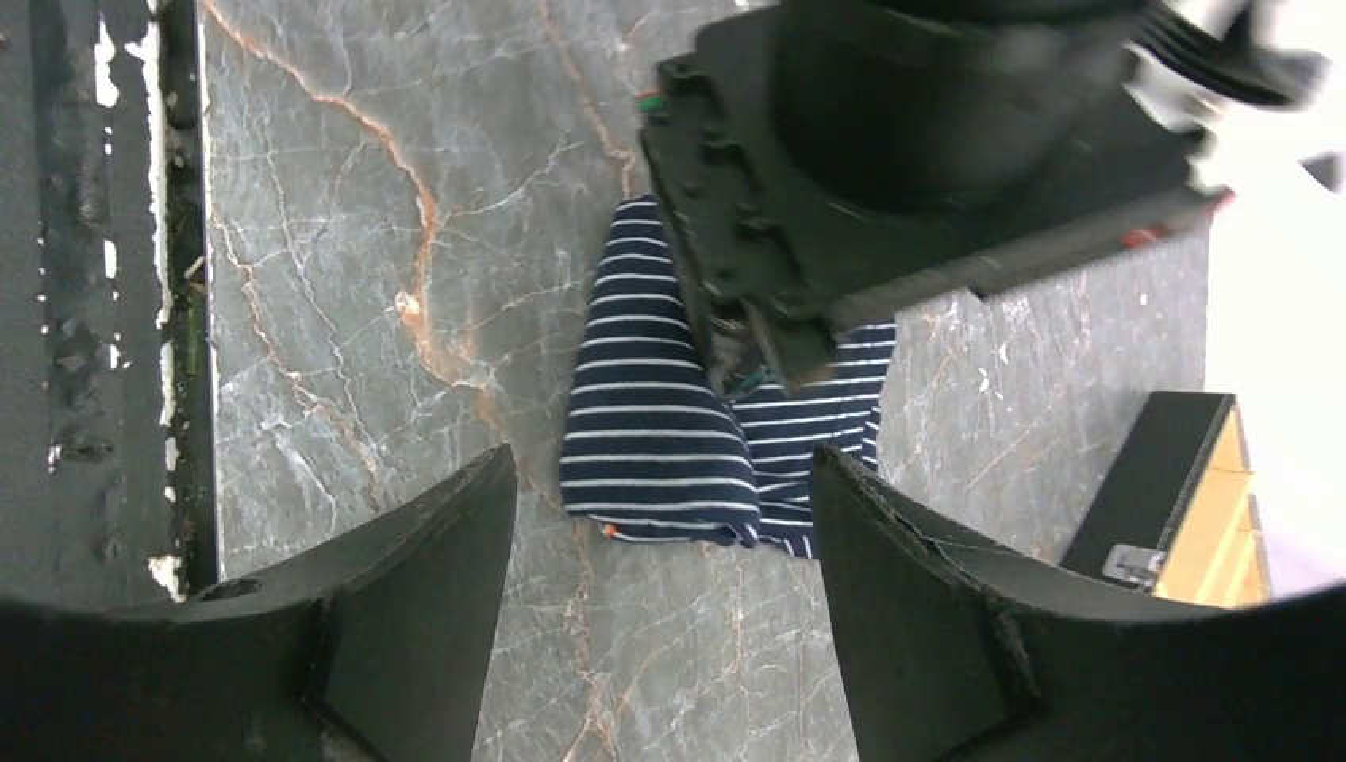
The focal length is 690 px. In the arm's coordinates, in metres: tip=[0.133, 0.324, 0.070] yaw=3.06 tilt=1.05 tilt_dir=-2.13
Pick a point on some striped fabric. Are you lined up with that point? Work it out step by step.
Striped fabric: pixel (684, 467)
Where the gripper would land if it went straight down: (531, 440)
Offset right in the picture ~ 0.031 m
Offset up in the picture ~ -0.007 m
Picture right, in the arm's axes = (cos(yaw), sin(yaw)) = (cos(3.06), sin(3.06)) = (-0.997, 0.082)
Picture up, in the arm's axes = (-sin(yaw), cos(yaw)) = (-0.082, -0.997)
Move = offset right * picture right + offset up * picture up = 0.031 * (-0.997, 0.082) + (-0.007) * (-0.082, -0.997) = (-0.030, 0.010) m
Target = tip + move = (0.133, 0.324) + (-0.030, 0.010) = (0.103, 0.334) m
Length of the move = sqrt((-0.030)**2 + 0.010**2) = 0.032 m
Lined up (within 0.02 m)? 0.032 >= 0.02, so no
